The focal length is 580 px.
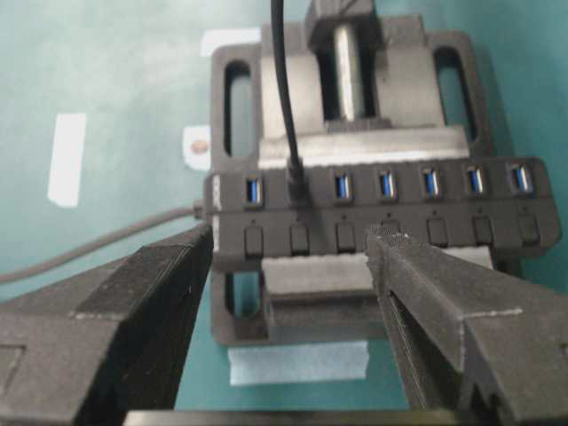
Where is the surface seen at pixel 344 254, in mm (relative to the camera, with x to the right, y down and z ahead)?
(29, 15, 260)

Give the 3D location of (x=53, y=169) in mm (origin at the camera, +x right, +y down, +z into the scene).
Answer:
(-136, -30, 344)

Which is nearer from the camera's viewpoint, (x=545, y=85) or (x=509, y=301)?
(x=509, y=301)

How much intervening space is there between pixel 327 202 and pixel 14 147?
0.674 feet

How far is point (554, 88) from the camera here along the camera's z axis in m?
0.353

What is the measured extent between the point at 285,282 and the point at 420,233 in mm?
65

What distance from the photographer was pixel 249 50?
1.184ft

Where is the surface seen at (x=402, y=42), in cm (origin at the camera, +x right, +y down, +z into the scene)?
(7.1, -10.4, 33.7)

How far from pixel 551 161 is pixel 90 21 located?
30.6cm

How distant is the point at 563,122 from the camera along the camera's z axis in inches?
13.51

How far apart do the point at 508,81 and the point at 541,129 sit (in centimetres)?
3.8

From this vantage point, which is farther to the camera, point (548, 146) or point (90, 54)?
point (90, 54)

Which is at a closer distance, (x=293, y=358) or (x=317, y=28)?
(x=293, y=358)

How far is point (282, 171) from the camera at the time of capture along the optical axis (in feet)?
0.900

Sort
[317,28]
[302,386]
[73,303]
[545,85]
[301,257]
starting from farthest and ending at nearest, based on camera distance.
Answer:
[545,85] > [317,28] > [302,386] > [301,257] > [73,303]

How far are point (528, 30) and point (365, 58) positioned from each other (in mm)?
116

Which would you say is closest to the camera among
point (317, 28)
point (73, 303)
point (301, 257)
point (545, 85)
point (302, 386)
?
point (73, 303)

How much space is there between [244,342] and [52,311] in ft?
0.689

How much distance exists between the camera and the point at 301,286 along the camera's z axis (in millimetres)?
253

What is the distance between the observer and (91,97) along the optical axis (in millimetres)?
363

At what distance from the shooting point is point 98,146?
0.350 m

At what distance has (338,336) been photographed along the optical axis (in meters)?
0.283

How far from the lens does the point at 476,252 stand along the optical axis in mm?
256
